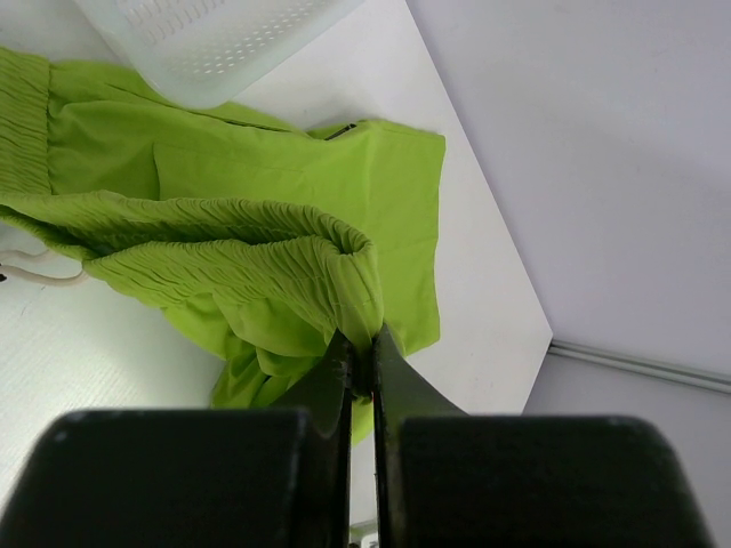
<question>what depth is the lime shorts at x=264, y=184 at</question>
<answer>41.8 centimetres</answer>
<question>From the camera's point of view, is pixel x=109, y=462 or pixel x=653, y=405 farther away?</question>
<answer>pixel x=653, y=405</answer>
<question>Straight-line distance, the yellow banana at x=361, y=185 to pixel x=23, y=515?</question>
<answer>I don't see a yellow banana.</answer>
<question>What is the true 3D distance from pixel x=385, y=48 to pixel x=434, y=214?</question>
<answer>22.2 centimetres</answer>
